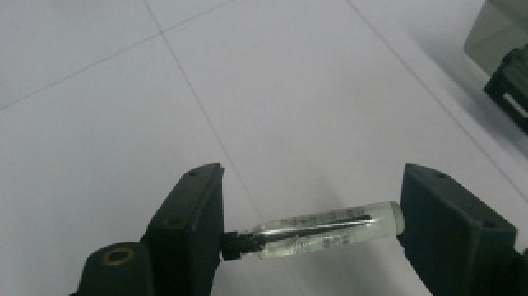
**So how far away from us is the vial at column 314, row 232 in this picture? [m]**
I'd estimate 0.083 meters.

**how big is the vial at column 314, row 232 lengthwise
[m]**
I'd guess 0.035 meters.

